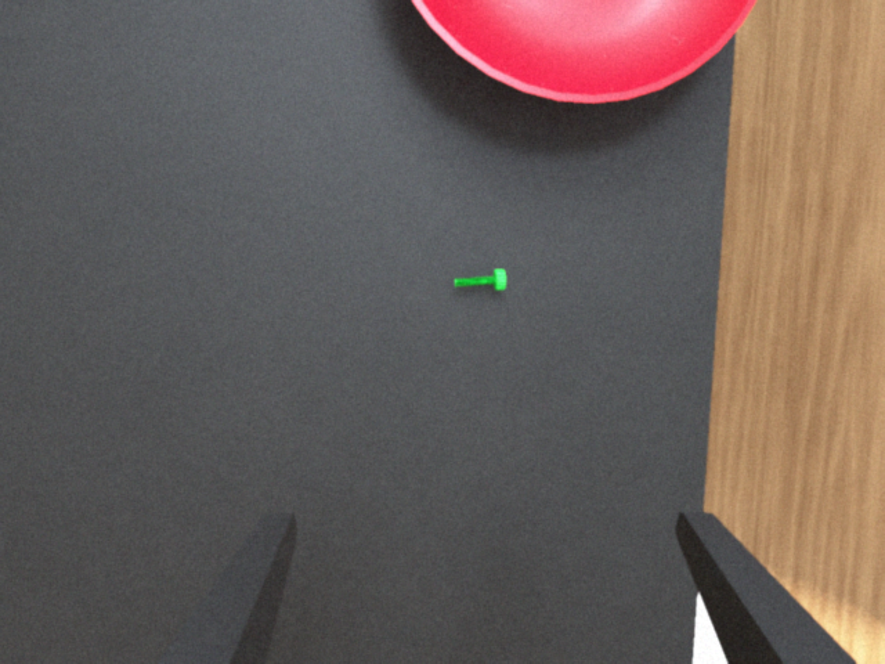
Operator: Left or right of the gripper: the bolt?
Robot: Right.
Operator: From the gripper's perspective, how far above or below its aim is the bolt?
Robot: Up: 0.8 centimeters.
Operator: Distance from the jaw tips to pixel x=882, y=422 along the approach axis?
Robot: Approximately 21.2 centimeters.
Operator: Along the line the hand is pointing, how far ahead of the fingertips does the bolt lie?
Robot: Approximately 14.2 centimeters.
